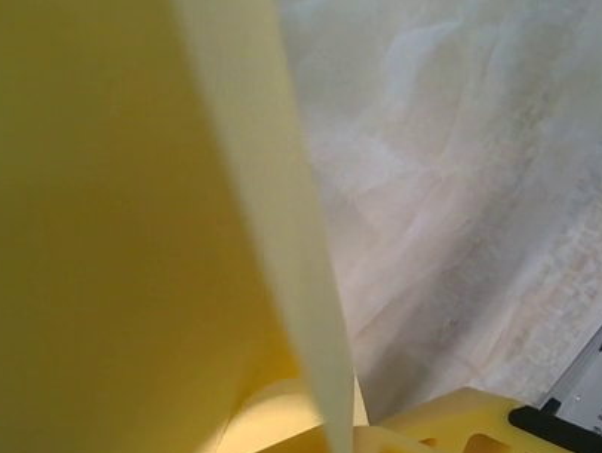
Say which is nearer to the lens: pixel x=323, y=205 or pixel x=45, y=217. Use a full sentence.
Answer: Of pixel x=323, y=205 and pixel x=45, y=217, the lower depth value goes to pixel x=45, y=217.
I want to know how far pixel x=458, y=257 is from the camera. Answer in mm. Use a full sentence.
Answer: The camera's distance to pixel x=458, y=257 comes out to 158 mm.
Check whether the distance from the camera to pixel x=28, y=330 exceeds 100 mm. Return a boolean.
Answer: False
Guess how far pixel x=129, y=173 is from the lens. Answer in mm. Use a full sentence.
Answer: Along the camera's viewing axis, pixel x=129, y=173 is 64 mm out.
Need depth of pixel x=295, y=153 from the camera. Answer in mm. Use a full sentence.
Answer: The camera's distance to pixel x=295, y=153 comes out to 85 mm.
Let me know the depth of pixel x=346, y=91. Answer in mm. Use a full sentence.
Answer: In this image, the depth of pixel x=346, y=91 is roughly 88 mm.
